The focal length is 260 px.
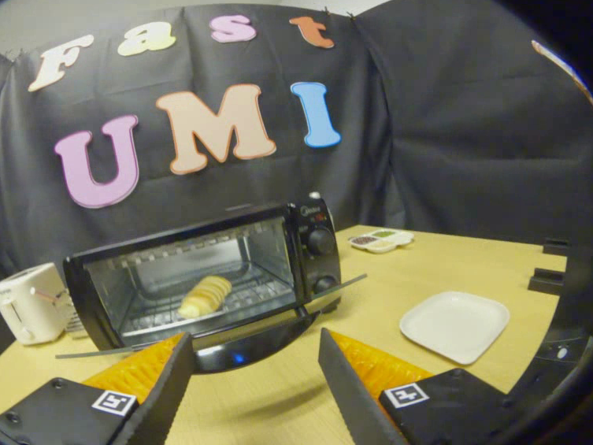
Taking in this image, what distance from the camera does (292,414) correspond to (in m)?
0.182

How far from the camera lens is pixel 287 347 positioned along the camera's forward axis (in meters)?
0.298

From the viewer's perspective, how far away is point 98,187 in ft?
1.948

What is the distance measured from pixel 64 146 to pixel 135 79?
1.108ft

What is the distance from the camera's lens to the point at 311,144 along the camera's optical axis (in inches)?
34.88

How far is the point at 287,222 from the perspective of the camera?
1.064ft

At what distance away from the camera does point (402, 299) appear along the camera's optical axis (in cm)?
38.1

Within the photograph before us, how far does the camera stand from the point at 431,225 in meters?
1.021

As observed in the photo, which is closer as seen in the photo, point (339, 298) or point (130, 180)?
point (339, 298)

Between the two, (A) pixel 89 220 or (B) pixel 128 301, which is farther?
(A) pixel 89 220

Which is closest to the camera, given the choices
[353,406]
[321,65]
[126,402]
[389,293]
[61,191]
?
[126,402]

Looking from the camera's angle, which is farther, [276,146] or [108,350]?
[276,146]

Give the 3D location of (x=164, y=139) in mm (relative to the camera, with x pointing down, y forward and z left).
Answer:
(-294, 665, 385)

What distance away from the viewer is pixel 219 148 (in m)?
0.742

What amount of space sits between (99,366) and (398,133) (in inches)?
51.20

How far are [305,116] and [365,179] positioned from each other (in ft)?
1.206

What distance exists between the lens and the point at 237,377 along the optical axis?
0.242 m

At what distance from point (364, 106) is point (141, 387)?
3.753 feet

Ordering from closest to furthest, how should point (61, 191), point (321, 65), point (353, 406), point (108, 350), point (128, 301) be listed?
point (353, 406) < point (108, 350) < point (128, 301) < point (61, 191) < point (321, 65)

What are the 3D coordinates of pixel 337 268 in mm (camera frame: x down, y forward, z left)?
(74, 362, -60)

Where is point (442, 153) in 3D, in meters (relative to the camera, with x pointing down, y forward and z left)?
(-0.324, 0.896, -0.607)

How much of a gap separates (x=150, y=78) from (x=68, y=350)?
2.917 ft

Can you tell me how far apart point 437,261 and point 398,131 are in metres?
0.787
